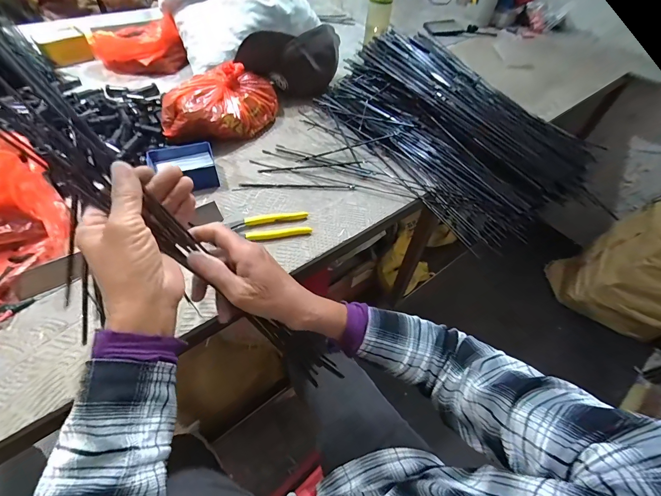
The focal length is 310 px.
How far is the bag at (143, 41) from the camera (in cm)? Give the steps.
Edge pixels: (95, 57), (180, 36)
True size: about 22.9 cm
Size in pixels = sqrt((180 - 95)^2 + (57 - 36)^2) = 88 px
Depth = focal length * true size / size in pixels = 310 * 22.9 / 88 = 80.7 cm
